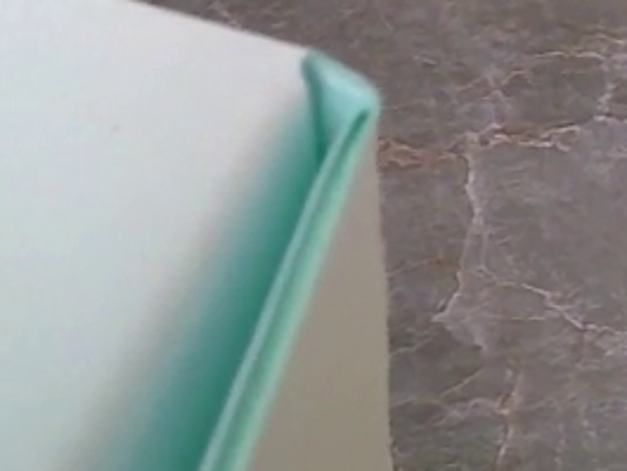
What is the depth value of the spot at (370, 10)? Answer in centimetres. 22.2
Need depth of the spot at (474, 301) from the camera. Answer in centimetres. 21.6
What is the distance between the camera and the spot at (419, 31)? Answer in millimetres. 221
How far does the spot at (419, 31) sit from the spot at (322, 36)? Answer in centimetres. 2.4
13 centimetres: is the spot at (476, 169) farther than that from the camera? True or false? True
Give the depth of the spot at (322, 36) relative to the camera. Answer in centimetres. 22.2
